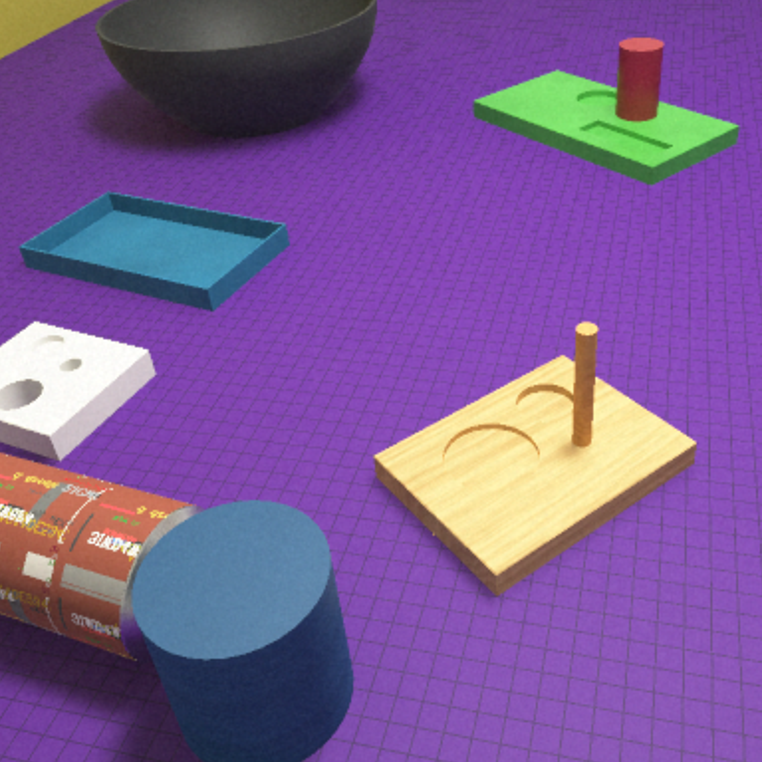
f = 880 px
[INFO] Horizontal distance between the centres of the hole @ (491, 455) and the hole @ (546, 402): 41 millimeters
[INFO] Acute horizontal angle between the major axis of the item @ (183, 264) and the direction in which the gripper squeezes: 26 deg
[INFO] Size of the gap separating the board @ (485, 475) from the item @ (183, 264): 167 millimeters
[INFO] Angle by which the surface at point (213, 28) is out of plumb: 29 deg
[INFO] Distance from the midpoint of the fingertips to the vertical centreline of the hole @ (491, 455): 209 millimeters
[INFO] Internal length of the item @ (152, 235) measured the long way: 139 millimeters
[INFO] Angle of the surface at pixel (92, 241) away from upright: 90 deg
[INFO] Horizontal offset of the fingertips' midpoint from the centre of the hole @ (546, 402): 244 millimeters
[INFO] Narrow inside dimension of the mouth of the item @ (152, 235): 75 millimeters
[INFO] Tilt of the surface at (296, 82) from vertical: 27 deg
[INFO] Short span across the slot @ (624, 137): 22 millimeters
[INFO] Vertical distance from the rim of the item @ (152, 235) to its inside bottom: 13 millimeters
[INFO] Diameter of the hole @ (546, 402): 26 millimeters
